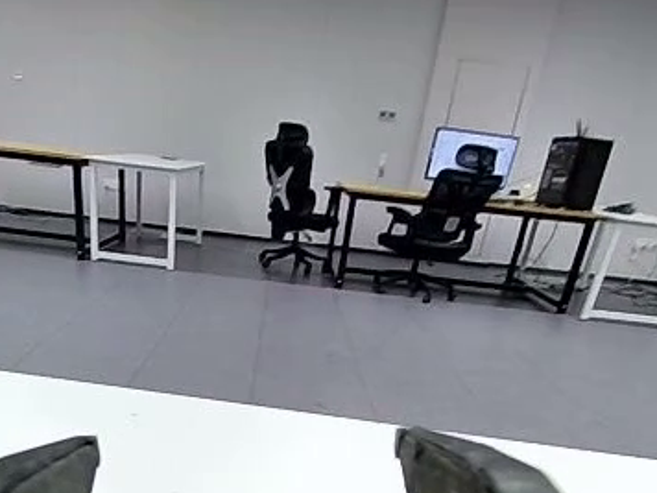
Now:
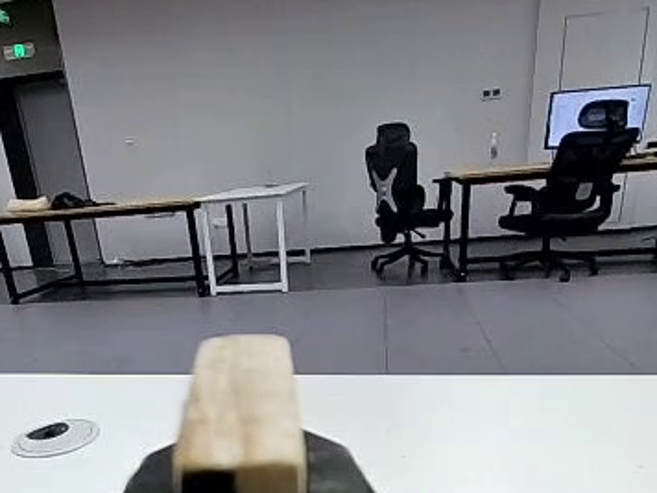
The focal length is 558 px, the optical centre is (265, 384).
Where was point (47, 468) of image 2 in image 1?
out of view
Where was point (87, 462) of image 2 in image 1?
out of view
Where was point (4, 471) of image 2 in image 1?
out of view
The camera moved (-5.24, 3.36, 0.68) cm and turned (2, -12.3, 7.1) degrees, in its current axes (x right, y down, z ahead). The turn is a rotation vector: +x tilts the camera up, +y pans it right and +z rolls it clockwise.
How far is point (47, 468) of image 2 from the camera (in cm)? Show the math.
In image 1: out of view, so can't triangulate
Estimated depth ≈ 31.5 cm
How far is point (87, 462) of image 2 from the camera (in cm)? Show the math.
In image 1: out of view, so can't triangulate
Estimated depth ≈ 31.5 cm
